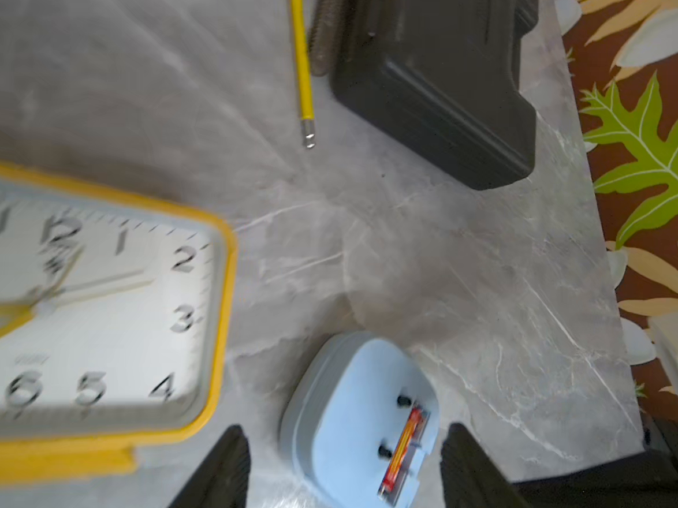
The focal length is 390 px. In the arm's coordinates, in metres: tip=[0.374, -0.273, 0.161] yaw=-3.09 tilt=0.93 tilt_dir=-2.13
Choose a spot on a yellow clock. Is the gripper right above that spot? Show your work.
Yellow clock: at (10, 301)
Where the gripper would land: (203, 397)
Error right in the image ≈ -0.074 m
Error up in the image ≈ 0.038 m
Image right, in the arm's axes = (cos(yaw), sin(yaw)) = (cos(-3.09), sin(-3.09)) = (-0.999, -0.052)
Image up, in the arm's axes = (-sin(yaw), cos(yaw)) = (0.052, -0.999)
Move = error right × image right + error up × image up = -0.074 × (-0.999, -0.052) + 0.038 × (0.052, -0.999) = (0.076, -0.034) m
Goal = tip + move = (0.374, -0.273) + (0.076, -0.034) = (0.450, -0.307) m
Distance to move = √(0.076² + (-0.034)²) = 0.083 m
Lined up (within 0.02 m)? 0.083 ≥ 0.02, so no
